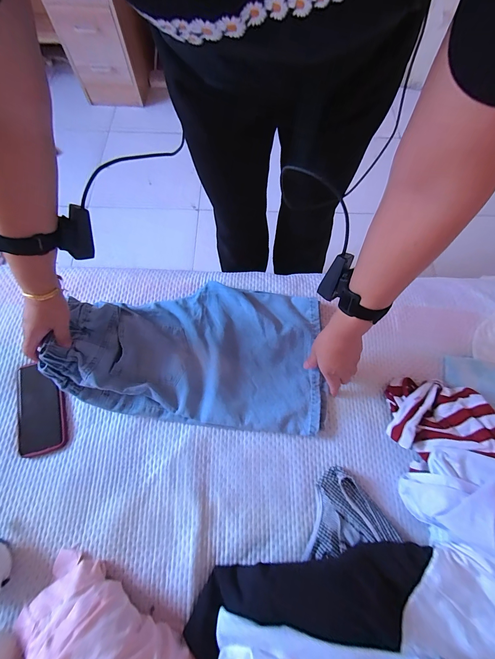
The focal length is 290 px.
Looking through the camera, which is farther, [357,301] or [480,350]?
[480,350]

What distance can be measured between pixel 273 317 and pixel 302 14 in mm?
442

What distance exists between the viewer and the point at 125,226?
139.9 centimetres

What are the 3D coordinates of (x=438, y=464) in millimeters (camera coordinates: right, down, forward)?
(313, 221, 474)

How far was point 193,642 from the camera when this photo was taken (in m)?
0.408

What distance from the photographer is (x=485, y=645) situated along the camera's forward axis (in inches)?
15.33

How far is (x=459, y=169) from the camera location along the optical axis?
0.238m

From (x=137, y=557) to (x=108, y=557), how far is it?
45 mm

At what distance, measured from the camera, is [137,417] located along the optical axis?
542 millimetres

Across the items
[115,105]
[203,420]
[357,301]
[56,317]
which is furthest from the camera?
[115,105]

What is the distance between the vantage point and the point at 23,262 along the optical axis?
391 mm

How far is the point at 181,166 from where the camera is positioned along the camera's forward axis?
4.888ft

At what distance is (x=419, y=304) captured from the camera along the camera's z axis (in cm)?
64.5

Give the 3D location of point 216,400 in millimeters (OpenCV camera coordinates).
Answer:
(-57, 130, 532)

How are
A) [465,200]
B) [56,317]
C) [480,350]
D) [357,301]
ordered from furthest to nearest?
[480,350]
[56,317]
[357,301]
[465,200]

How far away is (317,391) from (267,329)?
15.5cm

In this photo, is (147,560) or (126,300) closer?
(147,560)

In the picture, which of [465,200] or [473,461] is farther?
[473,461]

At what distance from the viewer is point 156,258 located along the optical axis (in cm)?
148.9

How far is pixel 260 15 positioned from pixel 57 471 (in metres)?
0.662

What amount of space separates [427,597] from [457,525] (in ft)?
0.349

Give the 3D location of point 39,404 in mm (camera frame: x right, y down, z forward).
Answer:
(-399, 143, 557)

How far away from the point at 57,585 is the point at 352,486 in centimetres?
47.8
